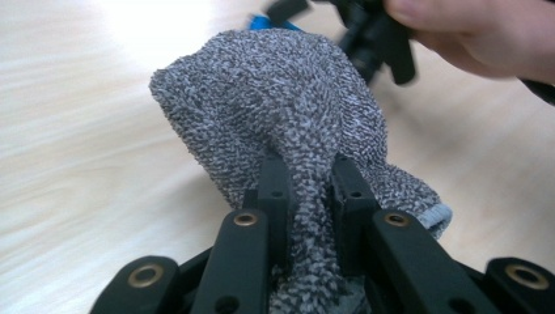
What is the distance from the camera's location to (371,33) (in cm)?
19.4

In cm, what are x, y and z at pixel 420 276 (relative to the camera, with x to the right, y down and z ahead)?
(2.7, 2.2, 5.2)

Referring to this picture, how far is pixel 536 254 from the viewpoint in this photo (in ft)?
0.765

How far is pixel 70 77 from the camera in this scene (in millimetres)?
220

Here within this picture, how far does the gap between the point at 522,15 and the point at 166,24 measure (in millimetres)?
281

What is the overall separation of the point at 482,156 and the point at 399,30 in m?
0.163

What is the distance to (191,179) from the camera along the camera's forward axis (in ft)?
0.658

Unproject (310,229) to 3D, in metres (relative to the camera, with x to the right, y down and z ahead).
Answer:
(0.009, 0.021, 0.081)

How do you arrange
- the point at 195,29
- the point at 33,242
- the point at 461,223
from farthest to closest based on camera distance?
the point at 195,29 → the point at 461,223 → the point at 33,242

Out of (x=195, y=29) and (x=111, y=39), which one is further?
(x=195, y=29)

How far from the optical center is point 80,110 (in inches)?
8.21

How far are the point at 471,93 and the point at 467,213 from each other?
0.165 meters

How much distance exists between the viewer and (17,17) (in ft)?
0.781

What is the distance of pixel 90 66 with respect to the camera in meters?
0.231

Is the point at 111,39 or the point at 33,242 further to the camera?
the point at 111,39

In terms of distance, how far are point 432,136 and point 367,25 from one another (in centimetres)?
14.0

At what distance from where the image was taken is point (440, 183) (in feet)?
0.817
